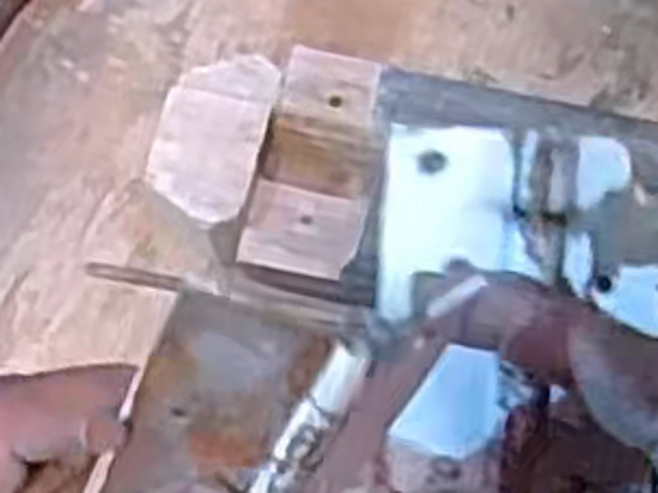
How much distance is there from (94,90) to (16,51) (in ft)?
0.153

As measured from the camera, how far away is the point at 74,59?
28.25 inches

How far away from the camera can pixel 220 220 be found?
62.9cm

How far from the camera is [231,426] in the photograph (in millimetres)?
277

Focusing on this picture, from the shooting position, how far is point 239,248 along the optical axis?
2.077 ft

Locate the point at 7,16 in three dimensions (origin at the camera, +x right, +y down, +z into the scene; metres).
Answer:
(-0.158, -0.113, 0.708)

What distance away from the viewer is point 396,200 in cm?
32.0

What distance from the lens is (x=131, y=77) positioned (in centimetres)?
71.0

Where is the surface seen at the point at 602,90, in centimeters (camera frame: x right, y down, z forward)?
(13.7, -7.8, 68.2)

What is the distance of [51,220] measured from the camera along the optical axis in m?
0.687

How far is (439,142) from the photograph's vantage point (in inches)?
12.42

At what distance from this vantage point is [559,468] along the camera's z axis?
338mm

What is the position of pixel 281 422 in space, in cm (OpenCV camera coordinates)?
(-0.9, 3.5, 27.3)
